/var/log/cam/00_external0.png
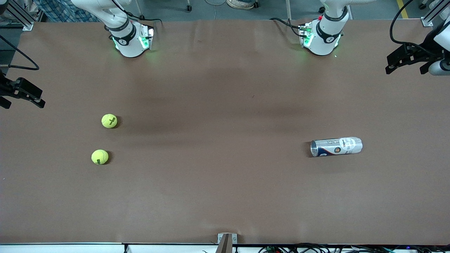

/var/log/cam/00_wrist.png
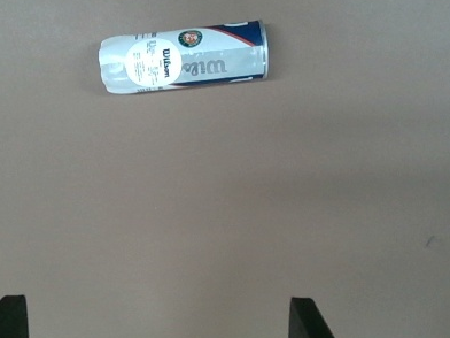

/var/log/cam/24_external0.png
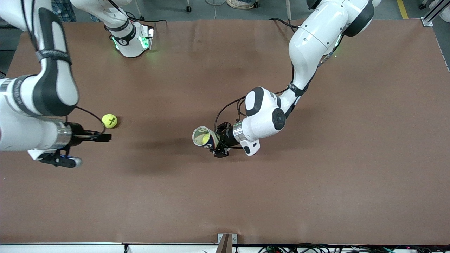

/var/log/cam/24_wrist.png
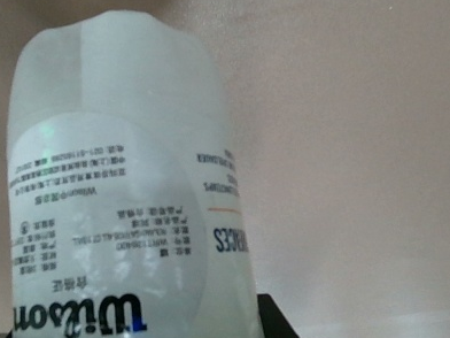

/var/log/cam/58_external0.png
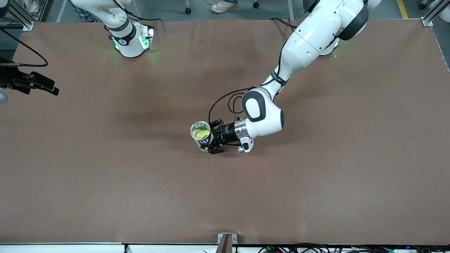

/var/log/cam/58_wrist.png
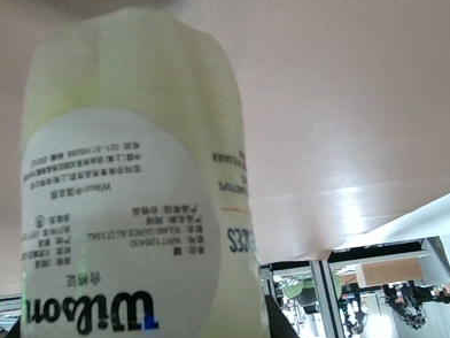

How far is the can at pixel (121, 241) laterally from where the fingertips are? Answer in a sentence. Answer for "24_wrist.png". For the fingers to line up with the can at pixel (121, 241), the hand should shift 0.5 centimeters left.
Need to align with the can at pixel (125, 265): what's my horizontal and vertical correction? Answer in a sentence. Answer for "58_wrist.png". Centering the claw on the can at pixel (125, 265) means moving it 0.4 centimeters left and 4.1 centimeters up.
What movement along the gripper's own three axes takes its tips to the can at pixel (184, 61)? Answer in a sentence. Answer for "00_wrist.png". To land the fingertips on the can at pixel (184, 61), translate the gripper 0.7 centimeters right, 14.4 centimeters up and 40.3 centimeters forward.
